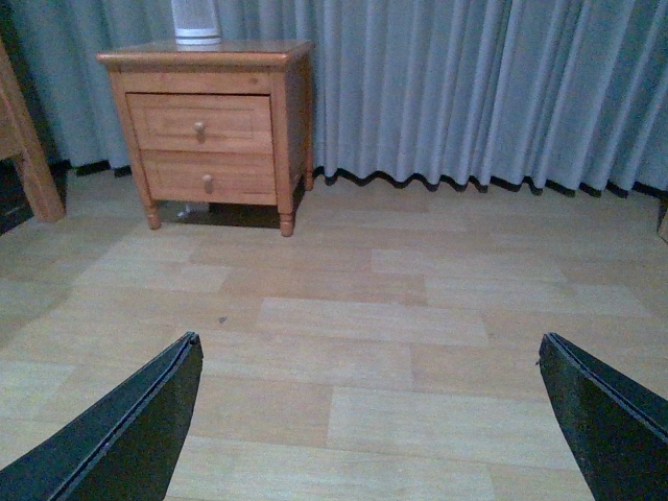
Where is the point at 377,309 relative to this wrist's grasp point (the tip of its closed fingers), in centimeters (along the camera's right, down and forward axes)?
(9.2, 10.3, 86.8)

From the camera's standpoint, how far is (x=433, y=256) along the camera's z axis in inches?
45.53

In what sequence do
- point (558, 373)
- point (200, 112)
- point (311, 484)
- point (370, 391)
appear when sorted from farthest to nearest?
point (200, 112), point (370, 391), point (311, 484), point (558, 373)

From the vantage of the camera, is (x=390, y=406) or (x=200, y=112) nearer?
(x=390, y=406)

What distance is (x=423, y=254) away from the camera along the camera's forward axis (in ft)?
3.830

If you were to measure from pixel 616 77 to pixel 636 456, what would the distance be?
58.05 inches

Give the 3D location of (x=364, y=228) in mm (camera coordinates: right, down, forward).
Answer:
(94, -85, 1293)

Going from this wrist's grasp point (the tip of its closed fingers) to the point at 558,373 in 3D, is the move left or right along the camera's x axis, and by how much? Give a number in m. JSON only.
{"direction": "right", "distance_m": 0.043}

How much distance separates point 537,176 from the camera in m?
1.405

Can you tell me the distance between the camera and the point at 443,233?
1.262m

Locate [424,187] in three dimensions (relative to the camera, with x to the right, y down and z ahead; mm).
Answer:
(335, -254, 1548)

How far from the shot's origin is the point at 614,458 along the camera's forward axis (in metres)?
0.078

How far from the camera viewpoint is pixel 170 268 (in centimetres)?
111.9

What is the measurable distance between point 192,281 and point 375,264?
0.481 meters

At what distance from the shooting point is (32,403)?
2.419 ft

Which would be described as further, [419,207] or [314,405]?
[419,207]

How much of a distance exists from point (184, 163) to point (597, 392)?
45.06 inches

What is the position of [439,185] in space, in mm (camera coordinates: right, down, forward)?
(398, -265, 1568)

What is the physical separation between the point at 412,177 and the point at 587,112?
60.8cm

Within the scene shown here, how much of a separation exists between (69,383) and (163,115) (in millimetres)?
651

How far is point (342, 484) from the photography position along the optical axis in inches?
24.16

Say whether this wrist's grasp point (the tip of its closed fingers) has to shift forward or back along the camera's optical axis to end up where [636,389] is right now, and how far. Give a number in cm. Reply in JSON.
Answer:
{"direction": "back", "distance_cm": 2.2}

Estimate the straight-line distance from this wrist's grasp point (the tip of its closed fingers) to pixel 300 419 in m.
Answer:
0.668

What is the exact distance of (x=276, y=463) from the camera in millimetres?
641

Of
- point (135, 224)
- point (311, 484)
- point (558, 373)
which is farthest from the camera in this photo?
point (135, 224)

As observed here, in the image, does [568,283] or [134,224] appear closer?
[568,283]
